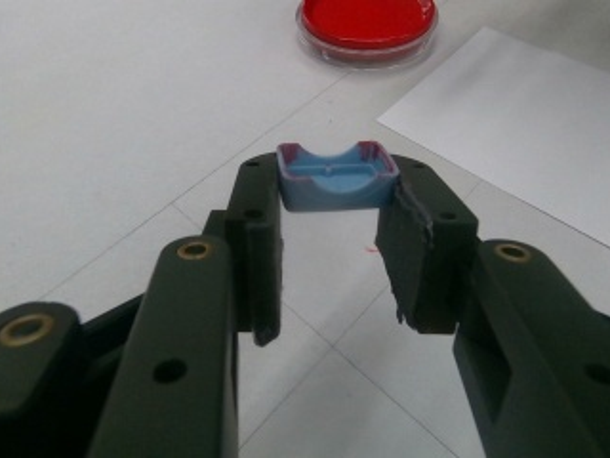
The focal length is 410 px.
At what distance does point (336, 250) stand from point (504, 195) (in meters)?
0.075

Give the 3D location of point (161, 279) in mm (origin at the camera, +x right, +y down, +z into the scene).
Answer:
(-24, 9, 70)

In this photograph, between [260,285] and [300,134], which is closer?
[260,285]

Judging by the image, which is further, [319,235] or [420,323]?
[319,235]

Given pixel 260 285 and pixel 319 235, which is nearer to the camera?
pixel 260 285

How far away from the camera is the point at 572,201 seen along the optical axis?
0.168m

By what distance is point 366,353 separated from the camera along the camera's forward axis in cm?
13.6

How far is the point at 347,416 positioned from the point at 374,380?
14 mm

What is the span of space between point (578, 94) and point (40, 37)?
311mm

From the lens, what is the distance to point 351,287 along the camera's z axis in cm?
15.0

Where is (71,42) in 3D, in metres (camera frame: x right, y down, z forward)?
(-0.144, -0.114, 0.250)

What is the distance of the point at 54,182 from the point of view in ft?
0.606

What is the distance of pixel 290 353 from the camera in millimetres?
137

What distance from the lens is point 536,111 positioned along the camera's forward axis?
0.199 meters

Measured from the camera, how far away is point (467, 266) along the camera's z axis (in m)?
0.084

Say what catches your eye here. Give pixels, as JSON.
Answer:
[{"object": "small blue cap", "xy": [338, 178]}]

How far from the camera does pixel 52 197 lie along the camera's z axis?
0.590 feet

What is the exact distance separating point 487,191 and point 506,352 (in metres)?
0.122
